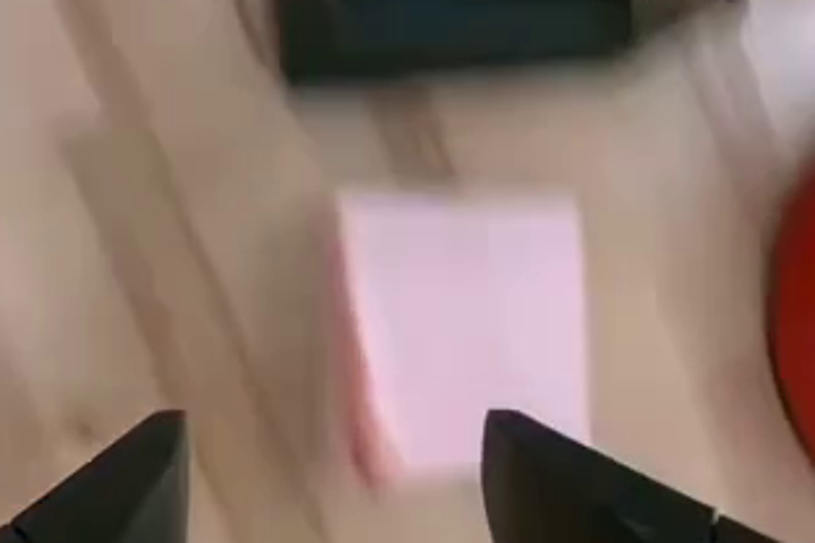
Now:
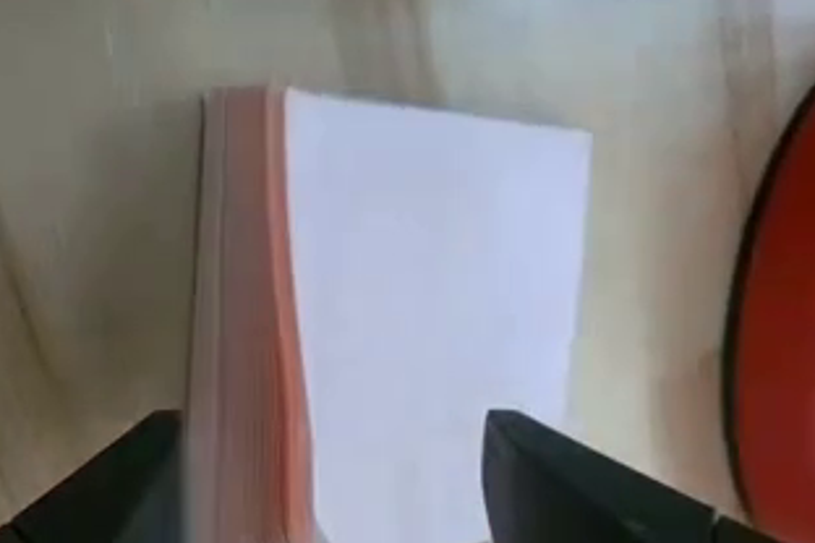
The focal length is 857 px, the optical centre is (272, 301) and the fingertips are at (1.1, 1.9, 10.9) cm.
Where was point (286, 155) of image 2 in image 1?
[349, 250]
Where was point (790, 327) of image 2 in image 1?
[813, 327]
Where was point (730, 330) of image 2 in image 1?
[768, 334]
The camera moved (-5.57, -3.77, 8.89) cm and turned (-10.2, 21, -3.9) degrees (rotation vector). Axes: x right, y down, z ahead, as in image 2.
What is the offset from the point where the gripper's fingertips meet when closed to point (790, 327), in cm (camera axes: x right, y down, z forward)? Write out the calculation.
Same point in image 1: (813, 327)
Lens distortion: small
Corrected for the turn = (813, 327) rotated by (10.2, -21, 3.9) degrees = (447, 201)
Disparity in x = 447 − 790 = -343 px
Pixels from centre = 447 − 272 = 175 px
Depth = (focal length × move right − pixels from centre × move ahead) ÷ disparity = (857 × (-5.57) − 175 × 8.89) ÷ (-343) = (-4773.49 − 1555.75) ÷ (-343) = -6329.24 ÷ (-343) = 18.5 cm
Right of the camera = (x − centre x) × depth ÷ focal length = (790 − 272) × 18.5 ÷ 857 = 11.2 cm
Down from the camera = (y − centre y) × depth ÷ focal length = (327 − 301) × 18.5 ÷ 857 = 0.6 cm
From the fingertips = (right, down, depth) − fingertips = (11.2, 0.6, 18.5) − (1.1, 1.9, 10.9) = (10.1, -1.3, 7.6) cm
Between the fingers? no
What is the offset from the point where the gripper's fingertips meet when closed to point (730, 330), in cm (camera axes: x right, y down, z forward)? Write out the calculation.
Same point in image 1: (768, 334)
Lens distortion: small
Corrected for the turn = (768, 334) rotated by (10.2, -21, 3.9) degrees = (412, 204)
Disparity in x = 412 − 730 = -318 px
Pixels from centre = 412 − 272 = 140 px
Depth = (focal length × move right − pixels from centre × move ahead) ÷ disparity = (857 × (-5.57) − 140 × 8.89) ÷ (-318) = (-4773.49 − 1244.6) ÷ (-318) = -6018.09 ÷ (-318) = 18.9 cm
Right of the camera = (x − centre x) × depth ÷ focal length = (730 − 272) × 18.9 ÷ 857 = 10.1 cm
Down from the camera = (y − centre y) × depth ÷ focal length = (330 − 301) × 18.9 ÷ 857 = 0.6 cm
From the fingertips = (right, down, depth) − fingertips = (10.1, 0.6, 18.9) − (1.1, 1.9, 10.9) = (9.0, -1.3, 8.0) cm
Between the fingers? no
